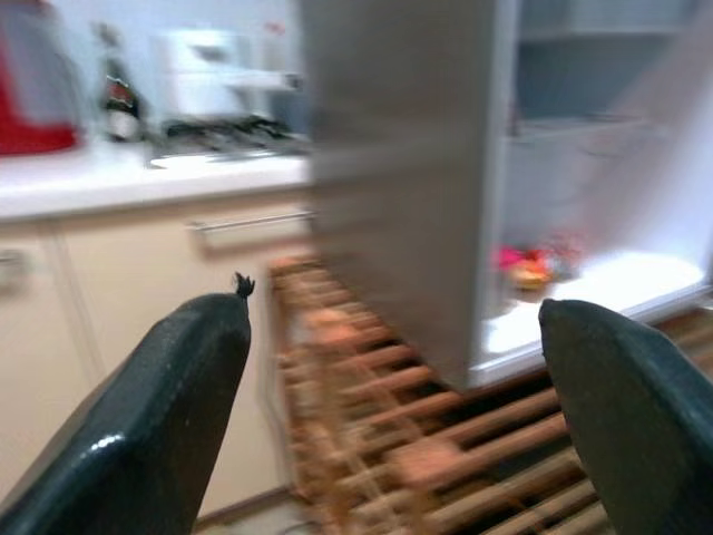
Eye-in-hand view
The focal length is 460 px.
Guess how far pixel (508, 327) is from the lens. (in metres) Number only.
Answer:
0.507
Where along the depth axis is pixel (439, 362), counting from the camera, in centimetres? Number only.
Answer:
47.9
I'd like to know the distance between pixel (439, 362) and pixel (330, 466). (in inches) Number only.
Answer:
11.8
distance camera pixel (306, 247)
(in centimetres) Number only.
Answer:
84.8
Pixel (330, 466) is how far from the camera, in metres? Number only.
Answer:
0.670
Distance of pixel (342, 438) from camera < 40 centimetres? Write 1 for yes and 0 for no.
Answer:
0
